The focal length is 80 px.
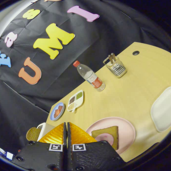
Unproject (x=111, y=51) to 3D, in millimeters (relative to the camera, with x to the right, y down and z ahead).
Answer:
(277, -383, 692)

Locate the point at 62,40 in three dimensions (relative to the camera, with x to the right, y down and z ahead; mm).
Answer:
(-192, -491, 611)

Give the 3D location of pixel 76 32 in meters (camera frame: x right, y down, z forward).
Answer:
(-0.050, -0.568, 0.566)

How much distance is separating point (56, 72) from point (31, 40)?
508mm

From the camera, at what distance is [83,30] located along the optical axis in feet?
1.811

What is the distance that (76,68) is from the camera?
2.553ft

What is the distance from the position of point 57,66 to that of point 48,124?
643mm

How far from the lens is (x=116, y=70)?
415mm

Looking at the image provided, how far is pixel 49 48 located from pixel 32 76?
1.394 feet

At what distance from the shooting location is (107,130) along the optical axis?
22.7cm

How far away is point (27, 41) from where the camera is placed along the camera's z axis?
537 millimetres

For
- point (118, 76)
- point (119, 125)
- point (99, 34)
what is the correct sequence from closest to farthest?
1. point (119, 125)
2. point (118, 76)
3. point (99, 34)

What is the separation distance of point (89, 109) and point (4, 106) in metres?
1.056

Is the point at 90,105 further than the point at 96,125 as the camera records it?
Yes

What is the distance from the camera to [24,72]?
2.379ft

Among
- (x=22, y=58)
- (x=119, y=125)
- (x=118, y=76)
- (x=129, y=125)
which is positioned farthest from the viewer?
(x=22, y=58)

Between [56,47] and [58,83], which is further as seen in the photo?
[58,83]

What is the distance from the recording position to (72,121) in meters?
0.439

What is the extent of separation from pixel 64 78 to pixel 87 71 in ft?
1.571

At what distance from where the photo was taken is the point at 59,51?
671 mm

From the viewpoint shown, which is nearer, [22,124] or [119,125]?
[119,125]

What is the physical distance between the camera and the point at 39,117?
33.81 inches

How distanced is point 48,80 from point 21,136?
97.2cm
